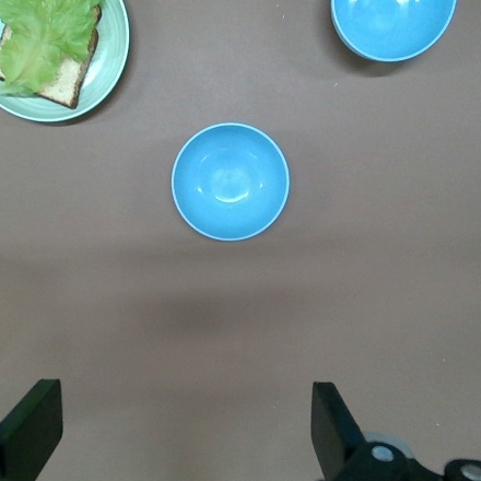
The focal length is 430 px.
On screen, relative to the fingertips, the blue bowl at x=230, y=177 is higher.
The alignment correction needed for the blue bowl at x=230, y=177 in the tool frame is 3 cm right and 10 cm up.
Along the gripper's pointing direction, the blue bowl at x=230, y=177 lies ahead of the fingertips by 37 cm.
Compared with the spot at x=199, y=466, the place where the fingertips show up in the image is higher.
